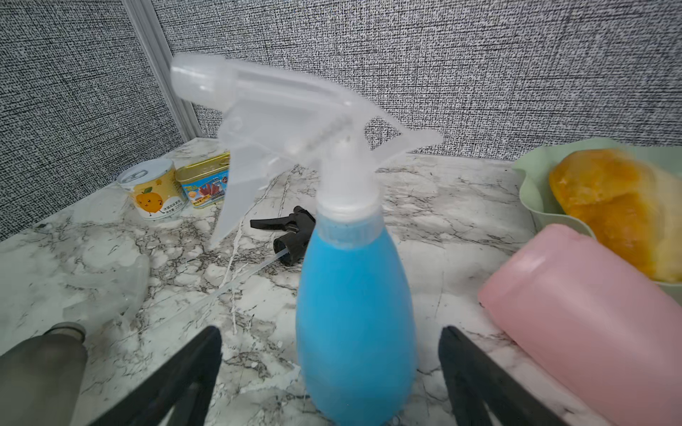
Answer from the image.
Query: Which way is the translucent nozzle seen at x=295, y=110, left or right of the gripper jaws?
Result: left
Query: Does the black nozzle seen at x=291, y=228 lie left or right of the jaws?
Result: left
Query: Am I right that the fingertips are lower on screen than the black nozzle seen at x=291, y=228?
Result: yes
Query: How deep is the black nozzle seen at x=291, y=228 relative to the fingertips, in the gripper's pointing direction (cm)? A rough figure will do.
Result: 20 cm
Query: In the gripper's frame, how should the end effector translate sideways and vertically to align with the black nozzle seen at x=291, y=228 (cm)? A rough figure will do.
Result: left by 5 cm; down by 7 cm
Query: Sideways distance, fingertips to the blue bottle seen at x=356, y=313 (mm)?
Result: right by 10 mm
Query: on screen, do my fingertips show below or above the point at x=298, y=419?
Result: above
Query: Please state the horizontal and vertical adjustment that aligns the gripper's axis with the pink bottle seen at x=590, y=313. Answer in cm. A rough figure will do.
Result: right by 15 cm; down by 3 cm
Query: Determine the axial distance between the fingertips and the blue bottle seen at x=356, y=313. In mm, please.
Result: 16 mm
